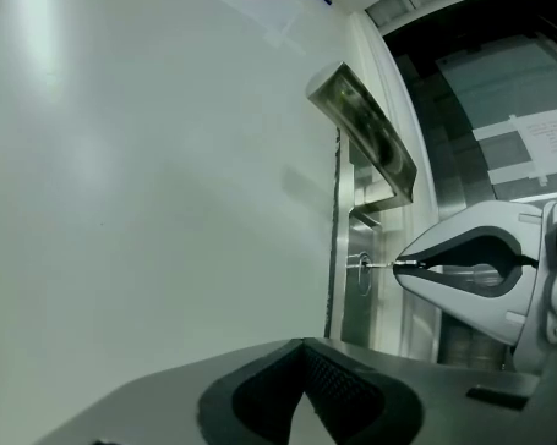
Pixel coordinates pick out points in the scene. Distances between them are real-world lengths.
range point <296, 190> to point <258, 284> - 7.5 cm
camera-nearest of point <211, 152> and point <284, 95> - Point <211, 152>
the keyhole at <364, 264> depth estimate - 15.1 cm
